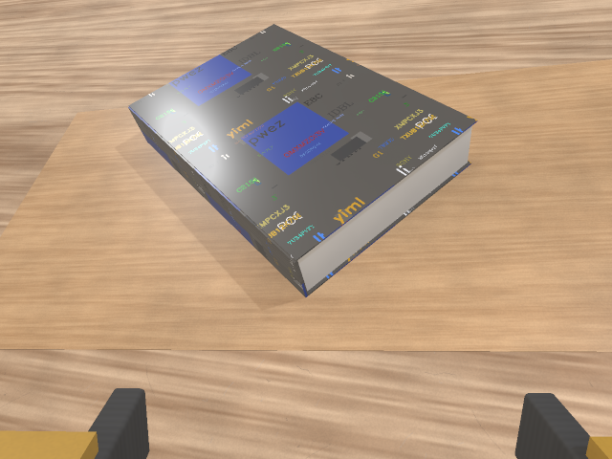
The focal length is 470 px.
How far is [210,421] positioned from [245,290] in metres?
0.071

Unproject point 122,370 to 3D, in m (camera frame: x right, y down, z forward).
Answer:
(-0.095, 0.073, 0.242)

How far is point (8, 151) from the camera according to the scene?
1.276 ft

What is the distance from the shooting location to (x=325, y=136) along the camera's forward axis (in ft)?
0.915

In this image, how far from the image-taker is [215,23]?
18.60 inches

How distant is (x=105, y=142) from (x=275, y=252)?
21.0cm

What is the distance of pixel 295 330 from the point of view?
0.239m

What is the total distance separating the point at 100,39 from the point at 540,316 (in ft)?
1.611

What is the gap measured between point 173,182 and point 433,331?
203mm

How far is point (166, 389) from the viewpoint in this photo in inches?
9.08

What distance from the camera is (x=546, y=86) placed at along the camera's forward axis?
12.79 inches

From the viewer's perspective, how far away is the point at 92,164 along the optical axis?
357 mm

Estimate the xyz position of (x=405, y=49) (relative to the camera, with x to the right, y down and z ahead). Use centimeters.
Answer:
(8.2, -14.9, 38.4)

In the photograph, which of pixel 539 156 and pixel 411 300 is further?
pixel 539 156

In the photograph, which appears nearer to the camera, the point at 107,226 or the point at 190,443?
the point at 190,443

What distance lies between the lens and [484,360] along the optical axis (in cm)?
21.3

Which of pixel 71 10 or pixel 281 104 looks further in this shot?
pixel 71 10
